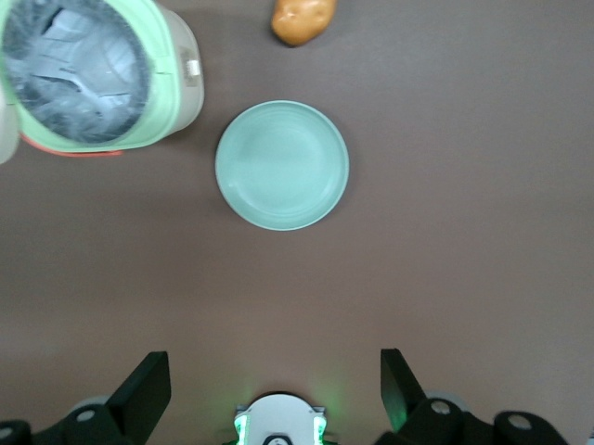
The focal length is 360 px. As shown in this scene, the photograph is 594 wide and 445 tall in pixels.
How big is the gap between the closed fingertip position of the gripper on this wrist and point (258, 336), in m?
0.549

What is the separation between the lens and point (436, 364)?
0.702m

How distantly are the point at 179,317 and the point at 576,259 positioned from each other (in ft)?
2.353

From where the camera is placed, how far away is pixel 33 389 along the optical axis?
72.3 cm

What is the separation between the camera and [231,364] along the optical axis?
2.297 feet

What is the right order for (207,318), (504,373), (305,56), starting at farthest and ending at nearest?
(504,373) > (207,318) > (305,56)

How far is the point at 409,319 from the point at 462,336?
11.3 centimetres

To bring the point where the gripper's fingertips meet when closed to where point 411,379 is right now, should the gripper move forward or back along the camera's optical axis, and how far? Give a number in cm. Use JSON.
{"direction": "back", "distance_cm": 4.1}

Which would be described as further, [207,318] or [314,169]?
[207,318]

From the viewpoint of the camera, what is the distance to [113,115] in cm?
35.9

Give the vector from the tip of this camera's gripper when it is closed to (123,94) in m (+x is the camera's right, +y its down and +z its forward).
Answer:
(-0.165, -0.181, 0.194)

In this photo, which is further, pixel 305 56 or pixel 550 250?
pixel 550 250

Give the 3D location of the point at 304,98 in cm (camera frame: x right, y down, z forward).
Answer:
(0.5, -18.3, 52.3)

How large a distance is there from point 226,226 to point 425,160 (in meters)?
0.336

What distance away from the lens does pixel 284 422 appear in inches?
27.02

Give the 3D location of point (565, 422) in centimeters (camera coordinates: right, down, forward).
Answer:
(56.8, 42.9, 76.3)

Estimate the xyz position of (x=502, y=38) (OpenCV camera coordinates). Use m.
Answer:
(0.281, -0.259, 0.495)

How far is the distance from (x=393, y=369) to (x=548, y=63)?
0.575 m

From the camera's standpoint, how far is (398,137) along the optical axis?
54.3 cm

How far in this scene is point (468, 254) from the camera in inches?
24.22

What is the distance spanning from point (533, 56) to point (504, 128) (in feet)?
0.336

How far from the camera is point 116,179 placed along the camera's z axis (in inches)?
22.27

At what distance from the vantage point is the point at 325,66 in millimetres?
507

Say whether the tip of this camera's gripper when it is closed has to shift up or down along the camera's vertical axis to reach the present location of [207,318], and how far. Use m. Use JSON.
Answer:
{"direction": "down", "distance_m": 0.123}

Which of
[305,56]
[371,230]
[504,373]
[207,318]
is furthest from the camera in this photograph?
[504,373]

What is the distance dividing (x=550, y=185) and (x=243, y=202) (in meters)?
0.495
